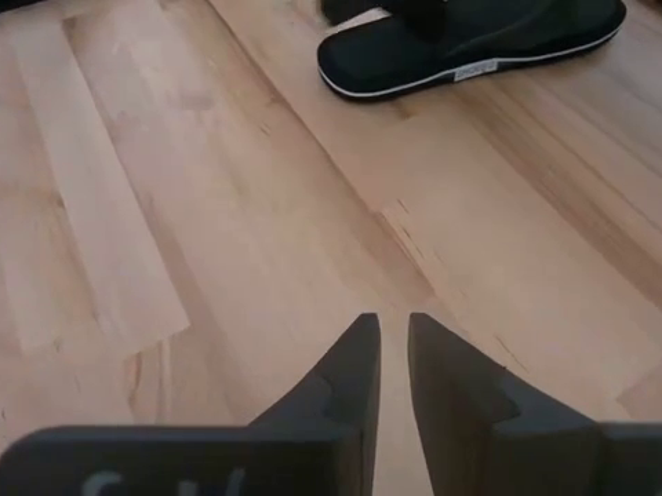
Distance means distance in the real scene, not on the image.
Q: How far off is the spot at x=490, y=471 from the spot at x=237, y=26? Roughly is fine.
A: 46 cm
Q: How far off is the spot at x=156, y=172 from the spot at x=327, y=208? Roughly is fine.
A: 13 cm
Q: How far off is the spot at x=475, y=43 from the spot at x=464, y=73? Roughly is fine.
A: 3 cm
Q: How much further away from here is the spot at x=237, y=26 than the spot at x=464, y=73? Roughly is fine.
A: 6 cm
